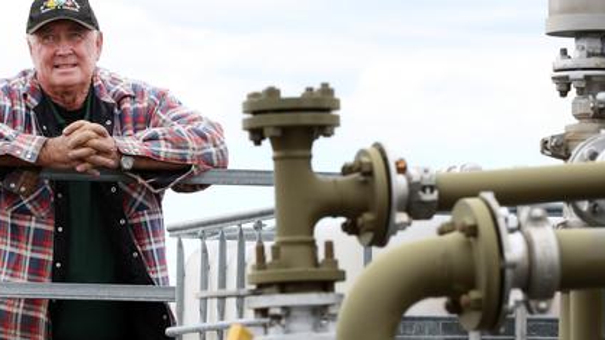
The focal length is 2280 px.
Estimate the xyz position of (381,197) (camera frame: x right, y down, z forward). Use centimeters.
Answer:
(23, 8, 679)

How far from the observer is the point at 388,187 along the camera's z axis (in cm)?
680

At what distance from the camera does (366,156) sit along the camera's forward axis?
6.86 meters

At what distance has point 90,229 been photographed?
1000 cm

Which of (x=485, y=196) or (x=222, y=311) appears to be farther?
(x=222, y=311)

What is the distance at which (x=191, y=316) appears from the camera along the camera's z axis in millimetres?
10423

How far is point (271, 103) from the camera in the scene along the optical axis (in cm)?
665

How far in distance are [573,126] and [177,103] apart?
70.4 inches

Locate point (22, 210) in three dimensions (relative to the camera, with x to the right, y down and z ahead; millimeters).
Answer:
(-1208, 175, 9859)

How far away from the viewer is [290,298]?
257 inches

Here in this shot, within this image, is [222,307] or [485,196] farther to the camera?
[222,307]

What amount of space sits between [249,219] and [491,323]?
3.69 m

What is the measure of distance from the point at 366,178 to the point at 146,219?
3266mm

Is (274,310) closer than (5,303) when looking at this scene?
Yes

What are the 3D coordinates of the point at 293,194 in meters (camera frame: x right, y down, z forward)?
(-0.03, 0.07, 6.70)

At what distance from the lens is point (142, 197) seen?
32.7ft

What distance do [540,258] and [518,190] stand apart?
118 cm

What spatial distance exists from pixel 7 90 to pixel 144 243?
91cm

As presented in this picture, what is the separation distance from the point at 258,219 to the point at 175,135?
63 cm

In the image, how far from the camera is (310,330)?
654 centimetres

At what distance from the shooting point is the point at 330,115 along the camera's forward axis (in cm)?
665
